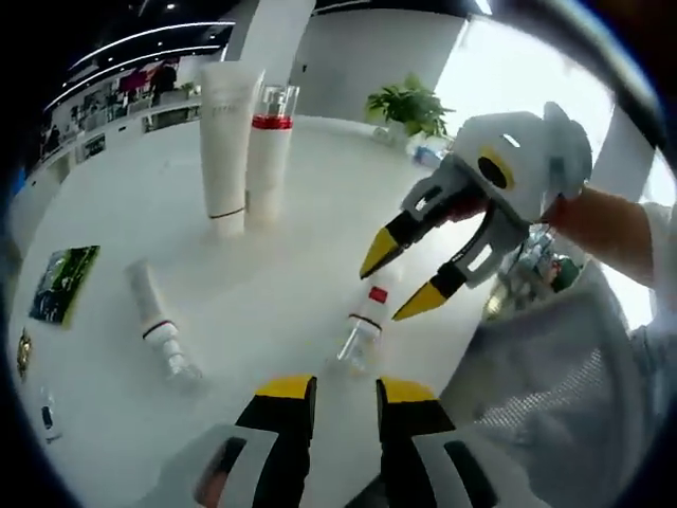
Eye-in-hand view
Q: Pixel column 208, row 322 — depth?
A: About 155 millimetres
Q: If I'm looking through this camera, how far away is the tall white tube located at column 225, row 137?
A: About 143 millimetres
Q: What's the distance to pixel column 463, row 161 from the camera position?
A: About 131 millimetres
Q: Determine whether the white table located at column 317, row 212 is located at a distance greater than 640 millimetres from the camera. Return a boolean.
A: False
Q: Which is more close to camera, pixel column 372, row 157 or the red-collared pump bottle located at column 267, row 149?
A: The red-collared pump bottle located at column 267, row 149
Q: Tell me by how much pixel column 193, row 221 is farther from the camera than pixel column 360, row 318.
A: About 57 millimetres
